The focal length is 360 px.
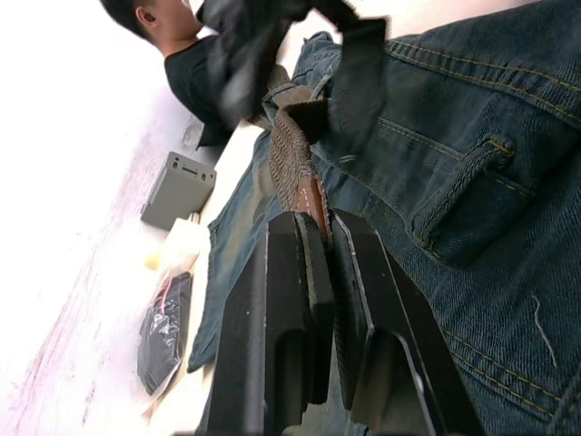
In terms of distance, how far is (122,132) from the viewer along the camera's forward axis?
0.93 m

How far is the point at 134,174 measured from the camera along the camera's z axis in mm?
867

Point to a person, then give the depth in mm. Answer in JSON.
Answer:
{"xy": [191, 83], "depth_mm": 909}

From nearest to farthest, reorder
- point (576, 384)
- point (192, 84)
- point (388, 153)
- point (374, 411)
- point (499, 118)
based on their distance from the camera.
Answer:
point (374, 411) → point (576, 384) → point (499, 118) → point (388, 153) → point (192, 84)

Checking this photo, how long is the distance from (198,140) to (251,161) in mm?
598

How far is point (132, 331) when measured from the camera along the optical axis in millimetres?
637

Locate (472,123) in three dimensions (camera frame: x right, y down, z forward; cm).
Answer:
(8.9, -4.5, 17.0)

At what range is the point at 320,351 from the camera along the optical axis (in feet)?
0.21

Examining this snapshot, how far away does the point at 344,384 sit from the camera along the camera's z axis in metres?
0.07

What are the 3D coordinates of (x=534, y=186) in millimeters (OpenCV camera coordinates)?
(93, -11, 132)

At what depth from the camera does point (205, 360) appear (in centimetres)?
40.1

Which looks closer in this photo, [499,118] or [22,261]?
[499,118]

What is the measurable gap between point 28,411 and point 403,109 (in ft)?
2.05

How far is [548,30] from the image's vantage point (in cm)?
14.7

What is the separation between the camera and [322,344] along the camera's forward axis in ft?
0.21

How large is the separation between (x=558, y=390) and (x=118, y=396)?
0.62 metres

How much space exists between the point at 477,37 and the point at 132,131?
3.066ft
